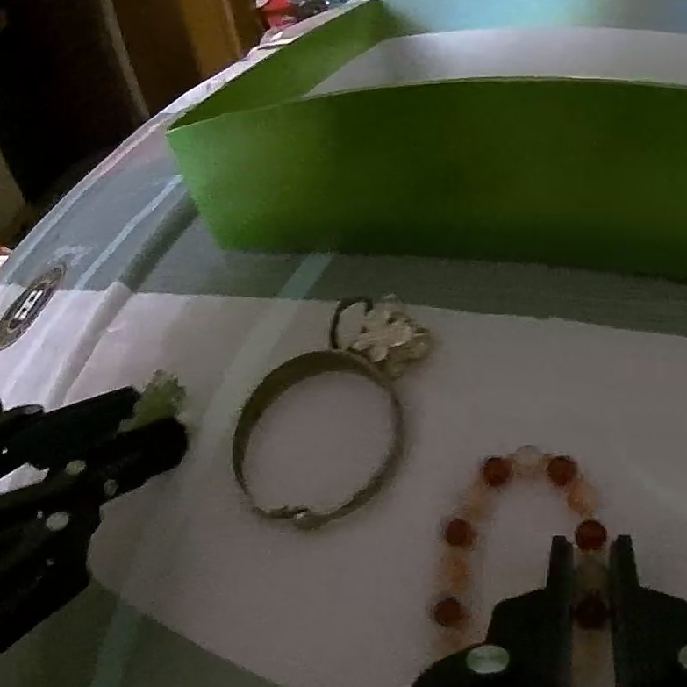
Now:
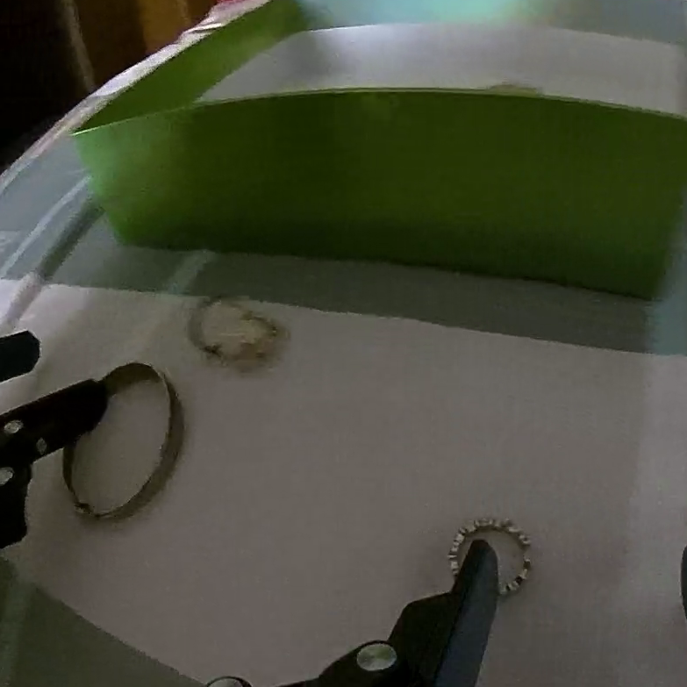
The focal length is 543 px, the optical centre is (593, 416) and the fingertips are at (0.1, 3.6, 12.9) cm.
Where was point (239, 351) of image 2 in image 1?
[386, 356]
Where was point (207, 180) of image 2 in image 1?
[321, 177]
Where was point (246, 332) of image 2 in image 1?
[393, 335]
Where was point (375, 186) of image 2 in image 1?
[514, 183]
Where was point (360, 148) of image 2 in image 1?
[494, 143]
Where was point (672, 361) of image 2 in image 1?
out of view
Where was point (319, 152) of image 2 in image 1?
[448, 146]
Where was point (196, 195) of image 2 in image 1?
[309, 193]
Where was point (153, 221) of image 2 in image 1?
[260, 221]
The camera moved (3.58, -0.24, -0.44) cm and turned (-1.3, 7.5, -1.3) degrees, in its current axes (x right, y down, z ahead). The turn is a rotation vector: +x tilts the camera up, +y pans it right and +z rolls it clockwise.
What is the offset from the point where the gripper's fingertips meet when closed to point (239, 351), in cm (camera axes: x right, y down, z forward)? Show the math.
Same point in image 1: (386, 356)
Lens distortion: too large to triangulate
Depth by eye ≈ 15.7 cm
Right of the camera ≈ -12.2 cm
Down from the camera ≈ -2.2 cm
From the fingertips = (right, down, depth) - fingertips = (-12.2, -2.2, 15.7) - (0.1, 3.6, 12.9) = (-12.3, -5.8, 2.8) cm
Between the fingers? no
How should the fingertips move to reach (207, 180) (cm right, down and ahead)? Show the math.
Same point in image 1: (321, 177)
Lens distortion: too large to triangulate
Depth by eye ≈ 15.8 cm
Right of the camera ≈ -15.2 cm
Down from the camera ≈ -9.3 cm
From the fingertips = (right, down, depth) - fingertips = (-15.2, -9.3, 15.8) - (0.1, 3.6, 12.9) = (-15.3, -12.9, 2.9) cm
Between the fingers? no
